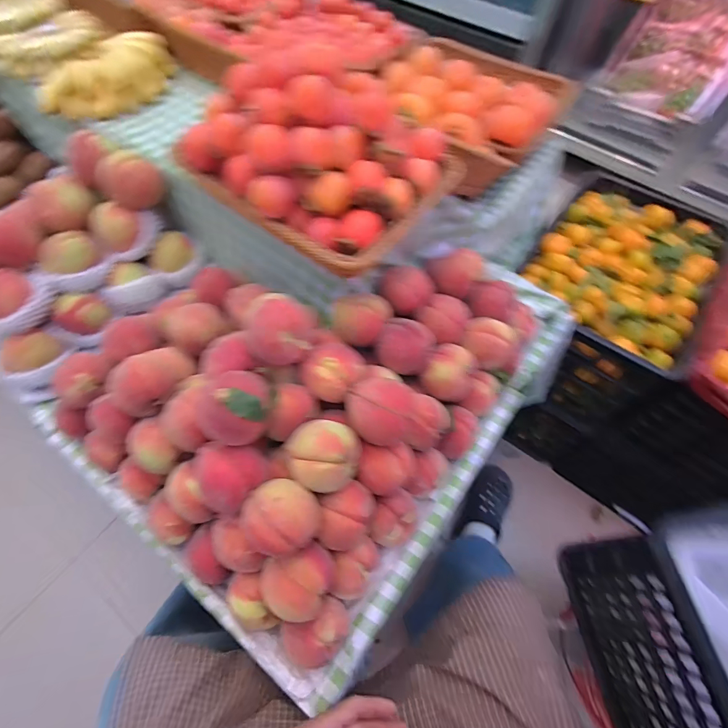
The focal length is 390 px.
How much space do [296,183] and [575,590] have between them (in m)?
0.752

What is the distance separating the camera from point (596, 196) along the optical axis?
88.9cm

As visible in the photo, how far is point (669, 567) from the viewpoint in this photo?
0.430m

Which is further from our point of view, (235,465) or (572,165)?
(572,165)

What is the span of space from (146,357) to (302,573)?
0.310m

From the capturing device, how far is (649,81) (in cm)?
142.8

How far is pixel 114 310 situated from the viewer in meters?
0.635

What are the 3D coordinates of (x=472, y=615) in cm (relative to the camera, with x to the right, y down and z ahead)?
(15.1, 35.1, 54.0)

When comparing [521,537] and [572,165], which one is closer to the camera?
[521,537]

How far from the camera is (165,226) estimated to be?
66.2 centimetres

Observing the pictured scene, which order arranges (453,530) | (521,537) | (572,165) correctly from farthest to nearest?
(572,165) → (521,537) → (453,530)

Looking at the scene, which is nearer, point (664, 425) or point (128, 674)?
point (128, 674)

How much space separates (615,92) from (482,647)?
6.103 ft

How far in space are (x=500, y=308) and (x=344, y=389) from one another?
0.275 meters

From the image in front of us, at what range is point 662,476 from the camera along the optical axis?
82.1 centimetres

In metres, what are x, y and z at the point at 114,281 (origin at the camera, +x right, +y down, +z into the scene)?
(-0.405, -0.134, 0.627)

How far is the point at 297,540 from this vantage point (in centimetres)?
37.3

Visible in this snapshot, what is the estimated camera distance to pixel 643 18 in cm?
136.6

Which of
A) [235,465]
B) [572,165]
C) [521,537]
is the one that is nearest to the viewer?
[235,465]

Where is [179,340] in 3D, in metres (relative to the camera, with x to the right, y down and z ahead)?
(-0.246, -0.032, 0.516)

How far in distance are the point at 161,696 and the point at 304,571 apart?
26.4cm

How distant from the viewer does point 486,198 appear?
69.6 centimetres

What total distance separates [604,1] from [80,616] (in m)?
2.486
